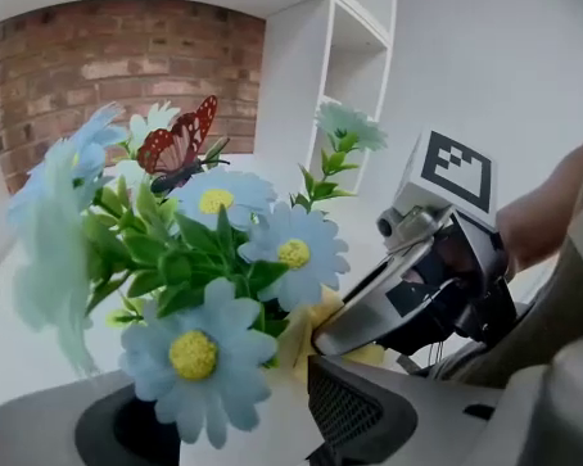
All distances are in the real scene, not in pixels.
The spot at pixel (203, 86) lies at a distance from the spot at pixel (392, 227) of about 62.3 cm.
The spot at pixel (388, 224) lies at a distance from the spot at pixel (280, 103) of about 47.1 cm.
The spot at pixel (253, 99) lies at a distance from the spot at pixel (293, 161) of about 31.6 cm.
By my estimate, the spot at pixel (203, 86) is 47.6 cm from the camera.
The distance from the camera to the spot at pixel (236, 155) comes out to 57.9 cm.
